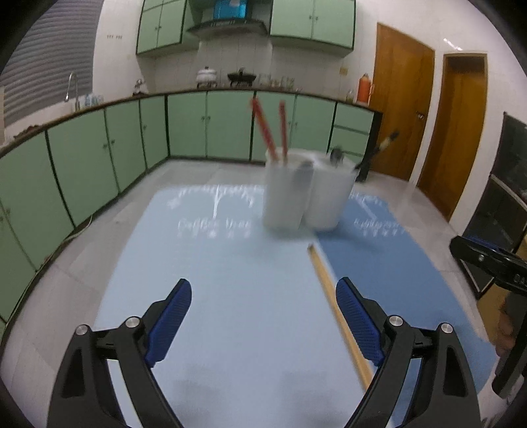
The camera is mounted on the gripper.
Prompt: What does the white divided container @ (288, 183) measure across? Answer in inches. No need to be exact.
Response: 3 in

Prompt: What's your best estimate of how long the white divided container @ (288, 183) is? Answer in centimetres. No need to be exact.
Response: 14 cm

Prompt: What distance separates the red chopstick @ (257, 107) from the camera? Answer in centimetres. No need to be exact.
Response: 21 cm

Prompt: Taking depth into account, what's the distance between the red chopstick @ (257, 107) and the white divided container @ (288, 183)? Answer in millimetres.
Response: 124 mm

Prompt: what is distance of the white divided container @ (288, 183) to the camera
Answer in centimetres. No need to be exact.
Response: 30 cm

